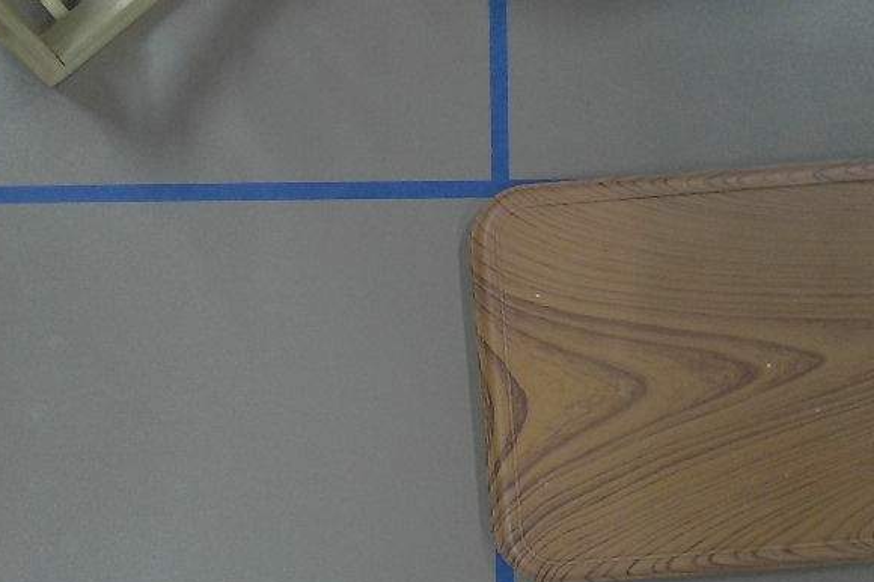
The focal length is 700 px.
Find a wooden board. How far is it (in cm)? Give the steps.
Pixel: (674, 324)
Endpoints: (670, 177), (698, 574)
Apparent size = sqrt((698 - 670)**2 + (574 - 177)**2) = 398 px
Actual size ~ 21.2 cm
Depth = focal length * actual size / apparent size = 700 * 21.2 / 398 = 37.3 cm
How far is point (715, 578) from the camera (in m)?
0.379
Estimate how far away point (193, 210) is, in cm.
39.4
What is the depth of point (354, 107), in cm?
39.5
